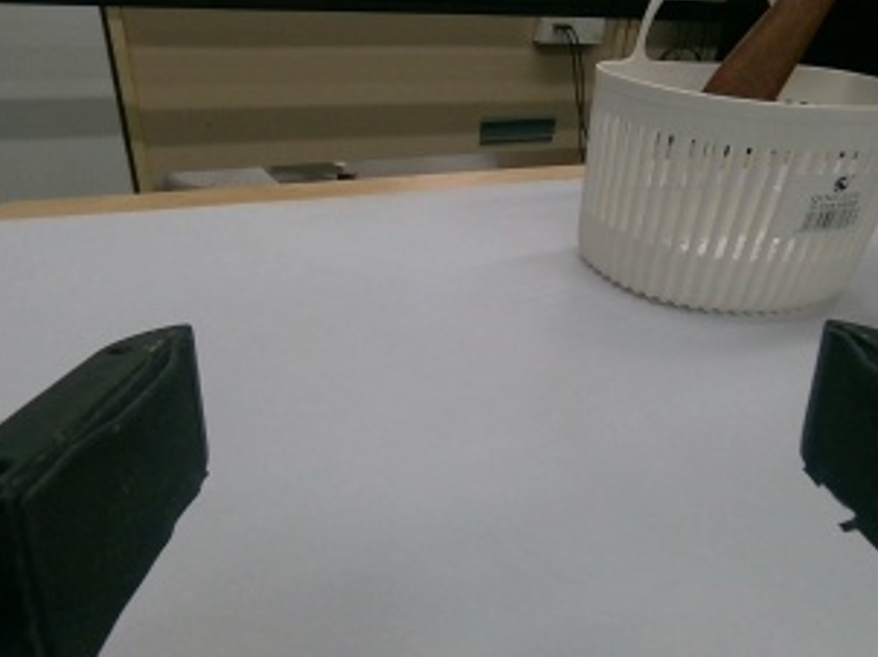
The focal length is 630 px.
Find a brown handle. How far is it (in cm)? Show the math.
Pixel: (751, 77)
Opposite edges: (765, 14), (806, 46)
Size in the image = √((806 − 765)² + (46 − 14)²) = 52 px
Physical size ≈ 2.7 cm
Depth = focal length × physical size ÷ size in the image = 630 × 2.7 ÷ 52 = 32.7 cm
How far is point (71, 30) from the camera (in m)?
1.147
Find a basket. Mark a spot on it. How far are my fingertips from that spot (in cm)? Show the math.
Where the fingertips would meet: pixel (490, 350), depth ≈ 11.4 cm
Basket: pixel (736, 193), depth ≈ 27.5 cm
Ahead = object depth − fingertip depth = 27.5 − 11.4 = 16.1 cm
Right of the fingertips ≈ 12.2 cm
Down from the fingertips ≈ -5.8 cm
Distance = √(ahead² + right² + down²) = √(16.1² + 12.2² + (-5.8)²) = 21.0 cm
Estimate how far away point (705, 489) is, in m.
0.203
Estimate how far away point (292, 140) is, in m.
1.428
